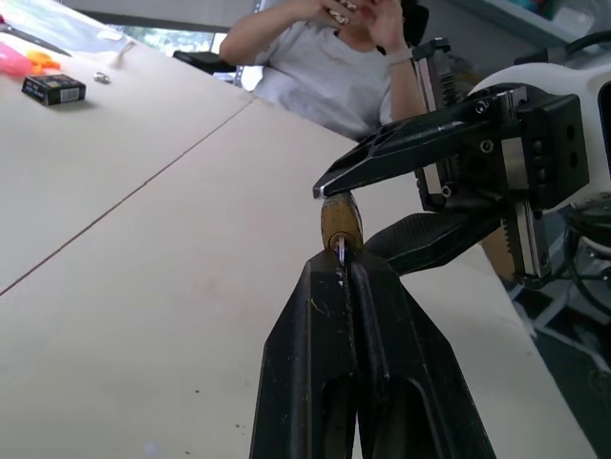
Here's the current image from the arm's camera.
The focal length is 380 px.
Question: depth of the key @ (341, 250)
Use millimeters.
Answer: 96 millimeters.

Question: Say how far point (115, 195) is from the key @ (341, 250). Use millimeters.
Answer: 252 millimeters.

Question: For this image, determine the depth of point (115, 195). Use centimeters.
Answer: 29.1 centimeters.

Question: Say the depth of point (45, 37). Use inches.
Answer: 19.0 inches.

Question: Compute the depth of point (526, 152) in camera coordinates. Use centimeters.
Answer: 12.6 centimeters.

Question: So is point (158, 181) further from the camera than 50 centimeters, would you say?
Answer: No.

